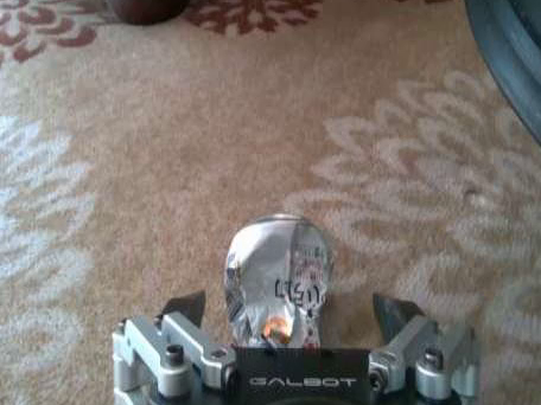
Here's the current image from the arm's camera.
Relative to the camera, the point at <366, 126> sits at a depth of 35.6cm.
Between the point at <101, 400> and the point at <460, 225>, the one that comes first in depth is the point at <101, 400>.
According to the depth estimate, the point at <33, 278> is 26.2cm from the camera.
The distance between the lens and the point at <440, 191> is 29.4cm.
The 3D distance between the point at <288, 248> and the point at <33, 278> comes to 18.3cm.
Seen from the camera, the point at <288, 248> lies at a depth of 19.5cm.
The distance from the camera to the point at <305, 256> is 19.5cm.
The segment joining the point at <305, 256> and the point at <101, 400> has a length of 12.3cm.
